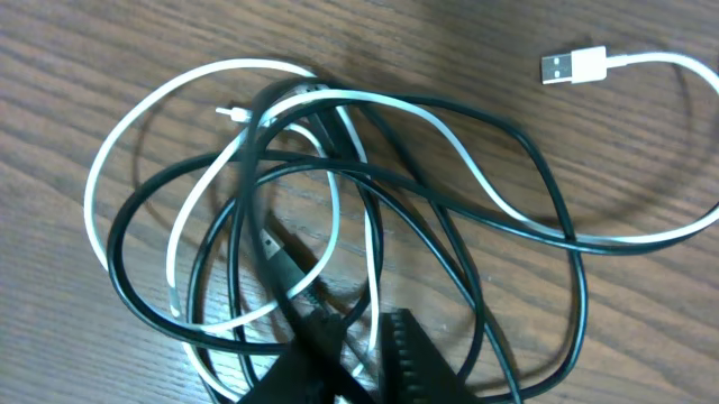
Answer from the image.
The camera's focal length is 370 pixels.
Input: Estimate the distance from the camera to the point at 688,216. I need it in centimeters. Roughly is fine. Digits only.
Output: 18
Input: What's the depth to the point at 284,326 in centimeters? Roughly is fine. Digits only.
Output: 17
Input: Let me know the depth of the point at 233,128. I need it in centimeters. Roughly is fine. Digits only.
Output: 17
